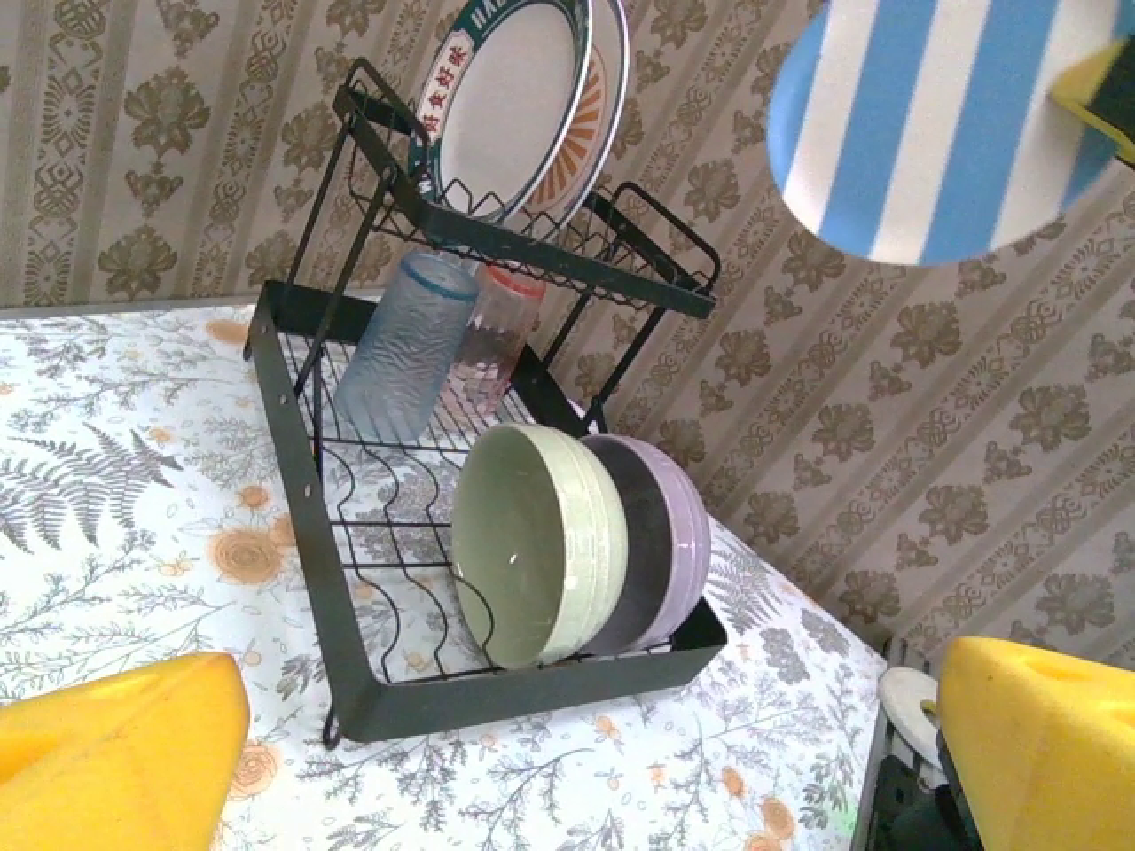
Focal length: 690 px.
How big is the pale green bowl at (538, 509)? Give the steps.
True span ≈ 13.9 cm
Opposite edges: (540, 426), (540, 663)
Apparent span = 663 - 426 = 237 px
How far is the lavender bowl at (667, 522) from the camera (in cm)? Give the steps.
True span ≈ 13.2 cm
Opposite edges: (646, 443), (647, 645)
Apparent span = sqrt((647 - 646)^2 + (645 - 443)^2) = 202 px
Distance from the camera = focal length * true span / apparent span = 690 * 13.2 / 202 = 45.1 cm
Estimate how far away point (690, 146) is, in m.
0.790
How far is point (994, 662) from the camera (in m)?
0.081
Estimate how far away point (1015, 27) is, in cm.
39.7
